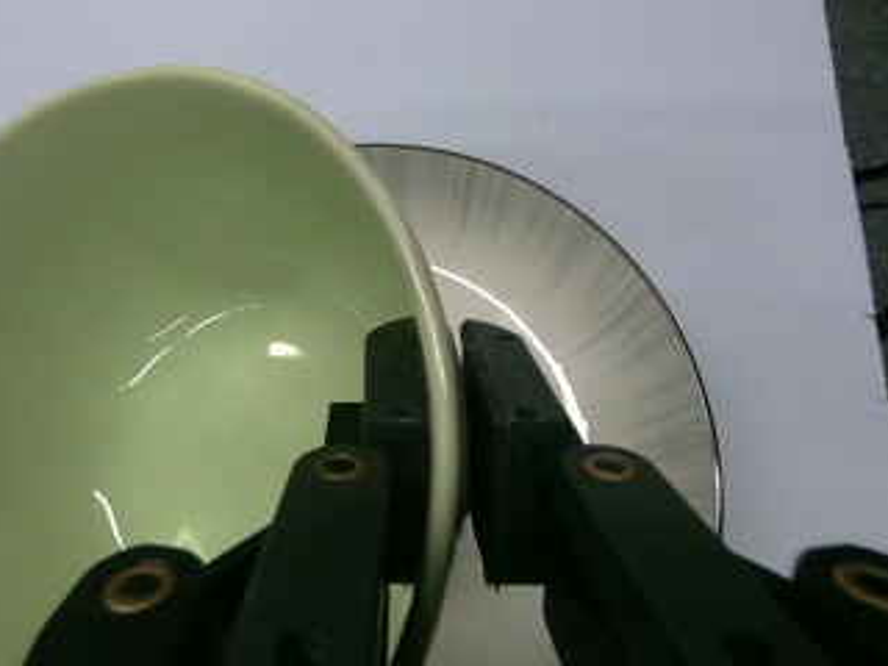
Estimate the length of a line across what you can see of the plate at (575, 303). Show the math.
Real size ≈ 11.6 cm
Edge pixels: (365, 144), (711, 431)
Size in the image = √((711 - 365)² + (431 - 144)²) = 450 px
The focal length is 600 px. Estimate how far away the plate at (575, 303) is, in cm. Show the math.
Distance from the camera = focal length · real size / size in the image = 600 · 11.6 / 450 = 15.5 cm
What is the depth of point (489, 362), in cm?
9.0
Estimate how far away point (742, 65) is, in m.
0.194
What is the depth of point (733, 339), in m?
0.163
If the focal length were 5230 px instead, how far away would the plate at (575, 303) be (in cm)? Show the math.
Distance from the camera = focal length · real size / size in the image = 5230 · 11.6 / 450 = 134.8 cm
